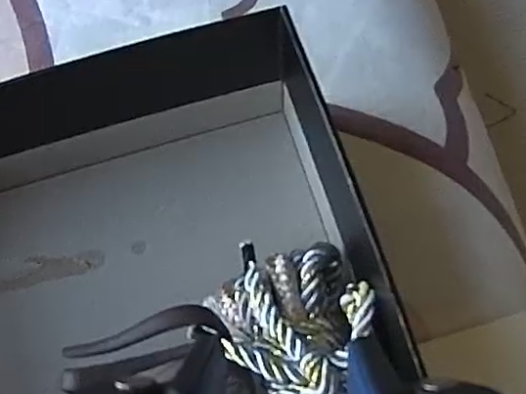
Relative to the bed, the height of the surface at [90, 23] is zero millimetres.
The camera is two hundred sixty-two millimetres above the bed.
